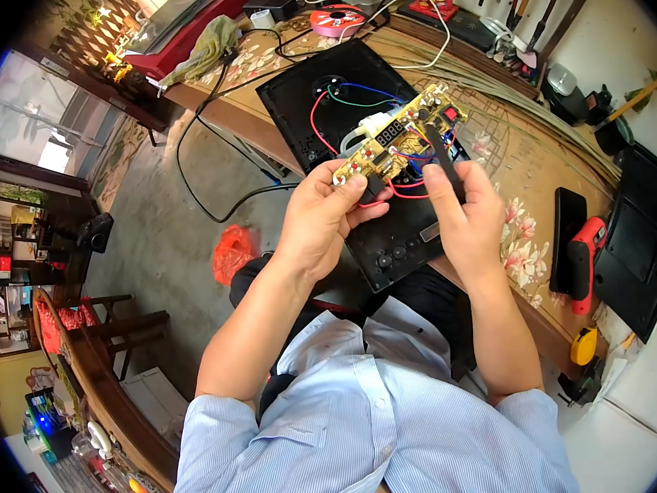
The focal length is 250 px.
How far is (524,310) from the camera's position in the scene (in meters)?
0.28

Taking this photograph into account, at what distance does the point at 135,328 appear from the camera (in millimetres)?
1325

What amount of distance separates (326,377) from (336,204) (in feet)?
0.71

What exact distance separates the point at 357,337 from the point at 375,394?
124 mm

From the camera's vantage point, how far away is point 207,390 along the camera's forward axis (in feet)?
0.81

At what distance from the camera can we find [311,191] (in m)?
0.25

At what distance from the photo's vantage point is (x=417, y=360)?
1.194ft

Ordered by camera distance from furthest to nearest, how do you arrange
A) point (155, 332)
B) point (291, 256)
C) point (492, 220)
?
point (155, 332)
point (291, 256)
point (492, 220)

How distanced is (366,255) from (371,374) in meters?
0.15

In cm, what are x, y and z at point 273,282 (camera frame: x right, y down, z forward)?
(-5.3, 3.5, 23.9)

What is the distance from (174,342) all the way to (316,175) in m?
1.44

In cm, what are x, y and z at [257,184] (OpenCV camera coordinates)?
(-34.5, -29.8, 116.4)

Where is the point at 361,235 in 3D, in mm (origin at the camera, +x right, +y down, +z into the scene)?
(40, -14, 307)

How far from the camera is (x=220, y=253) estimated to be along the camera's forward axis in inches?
43.31

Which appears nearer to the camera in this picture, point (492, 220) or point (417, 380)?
point (492, 220)

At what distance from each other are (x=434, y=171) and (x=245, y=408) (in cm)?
33.3

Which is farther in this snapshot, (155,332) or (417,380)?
(155,332)

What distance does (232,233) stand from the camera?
3.599 ft

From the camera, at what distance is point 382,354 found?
356 mm

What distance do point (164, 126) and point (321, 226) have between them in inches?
65.79

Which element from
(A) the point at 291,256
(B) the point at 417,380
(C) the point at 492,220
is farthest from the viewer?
(B) the point at 417,380

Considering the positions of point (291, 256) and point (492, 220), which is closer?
point (492, 220)

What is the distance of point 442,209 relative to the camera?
201 millimetres
